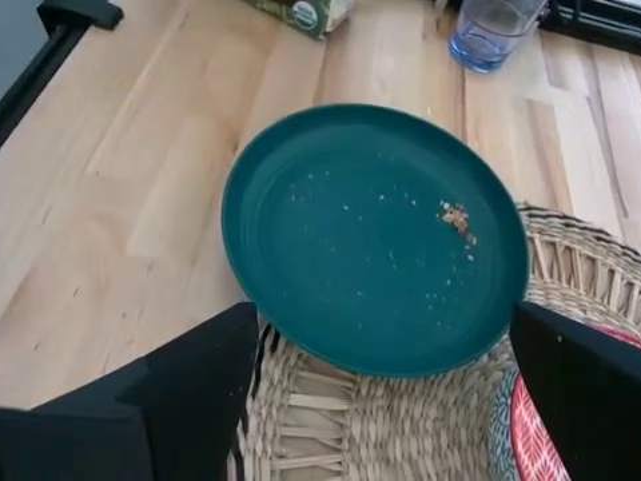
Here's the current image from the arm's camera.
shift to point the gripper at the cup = 12.3 cm to the right / 10.9 cm up.
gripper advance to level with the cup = 34.6 cm.
